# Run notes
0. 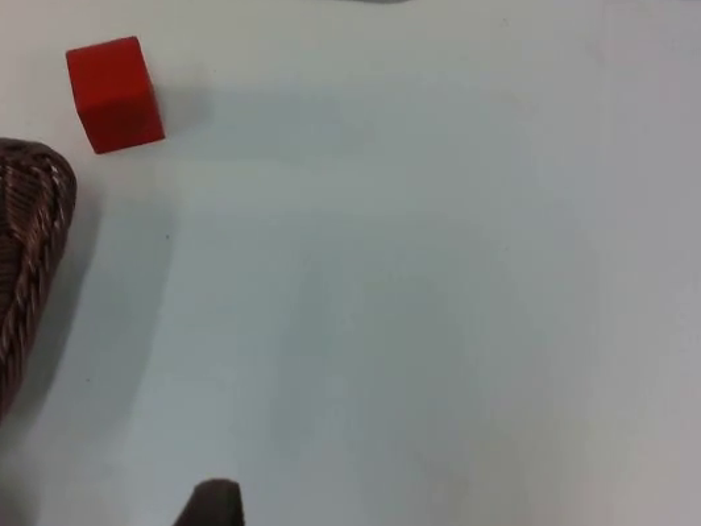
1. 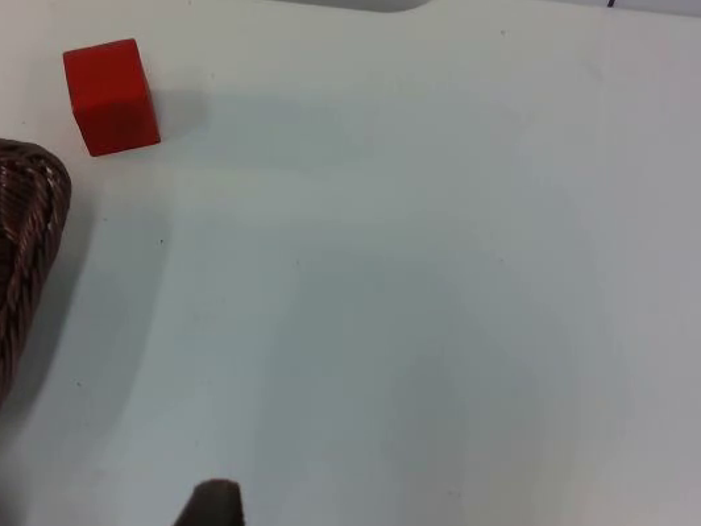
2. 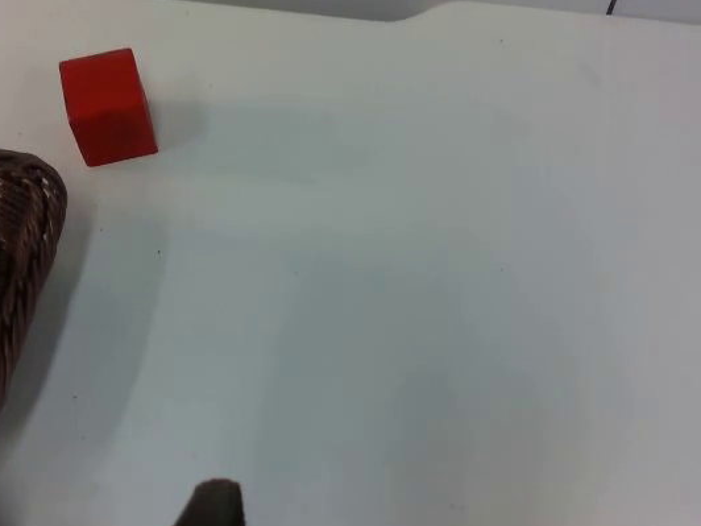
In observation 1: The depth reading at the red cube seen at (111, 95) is 20.0 inches.
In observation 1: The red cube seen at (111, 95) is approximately 2.0 inches in width.
